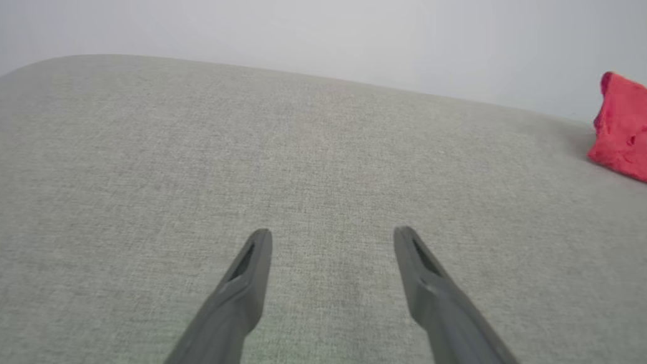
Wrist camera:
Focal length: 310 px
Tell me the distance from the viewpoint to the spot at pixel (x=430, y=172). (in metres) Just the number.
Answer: 0.22
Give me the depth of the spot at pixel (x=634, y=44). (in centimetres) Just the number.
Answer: 49
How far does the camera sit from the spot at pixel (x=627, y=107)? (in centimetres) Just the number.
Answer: 26
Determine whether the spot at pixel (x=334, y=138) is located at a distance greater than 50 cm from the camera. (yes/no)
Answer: no
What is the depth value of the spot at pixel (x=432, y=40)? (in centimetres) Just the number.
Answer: 50
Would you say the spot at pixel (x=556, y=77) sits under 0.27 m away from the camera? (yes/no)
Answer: no
